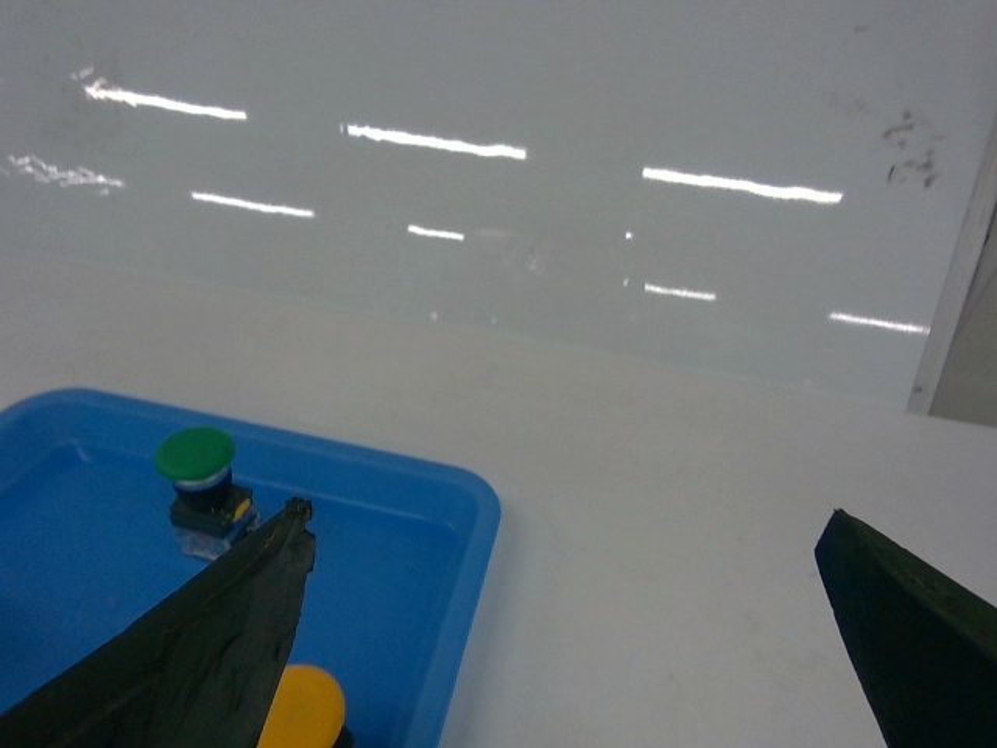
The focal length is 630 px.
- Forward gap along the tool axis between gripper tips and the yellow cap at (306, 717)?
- About 55 mm, forward only.
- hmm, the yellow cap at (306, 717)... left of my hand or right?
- Going by the photo, left.
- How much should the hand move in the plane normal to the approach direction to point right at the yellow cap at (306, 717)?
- You'd move 80 mm left and 138 mm down.
